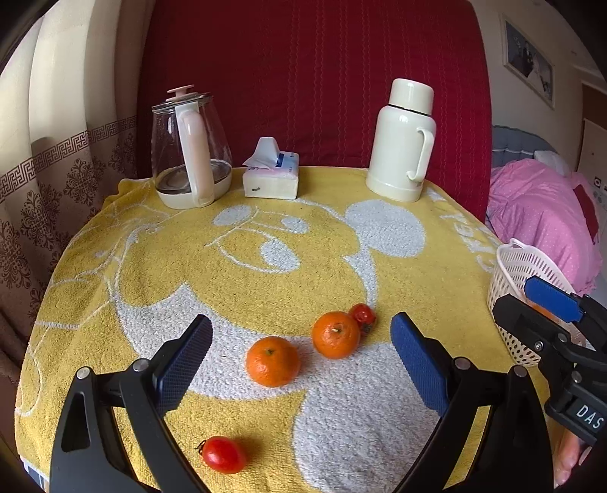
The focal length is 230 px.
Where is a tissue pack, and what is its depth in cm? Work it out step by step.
Pixel: (270, 175)
Opposite edges: (246, 166), (298, 169)
Size in pixels = √((298 - 246)² + (169 - 166)²) = 52 px
Physical size ≈ 9.0 cm
Depth = focal length × physical size / size in pixels = 230 × 9.0 / 52 = 39.8 cm
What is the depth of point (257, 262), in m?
0.269
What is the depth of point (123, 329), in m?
0.174
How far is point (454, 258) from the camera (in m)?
0.293
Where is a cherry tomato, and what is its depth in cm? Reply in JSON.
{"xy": [361, 312], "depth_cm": 19.4}
